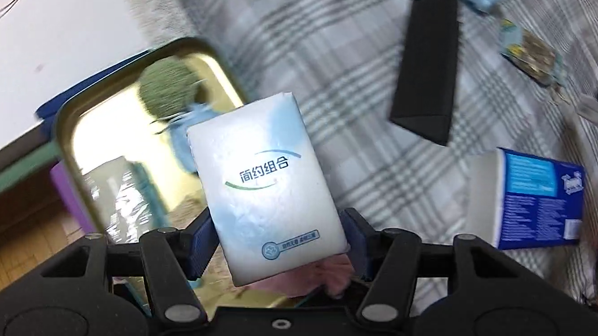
In reality, the tissue pack at pixel <266, 186> is 1.7 in wide.
Between the tissue pack at pixel <266, 186> and the black box at pixel <426, 69>, the nearer to the camera turns out to be the tissue pack.
Measured from the camera, the gold tin at pixel <110, 149> is 12.5 in away.
